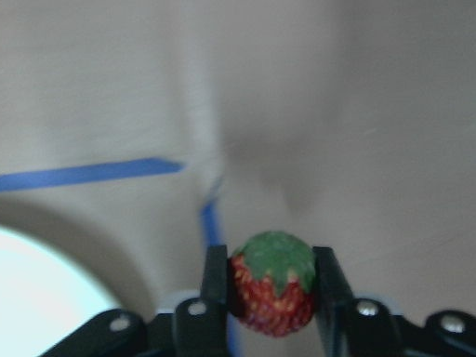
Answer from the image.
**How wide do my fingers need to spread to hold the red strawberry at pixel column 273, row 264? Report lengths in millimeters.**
I'd put it at 25 mm.

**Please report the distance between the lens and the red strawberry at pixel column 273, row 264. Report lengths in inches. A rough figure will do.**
About 5 in.

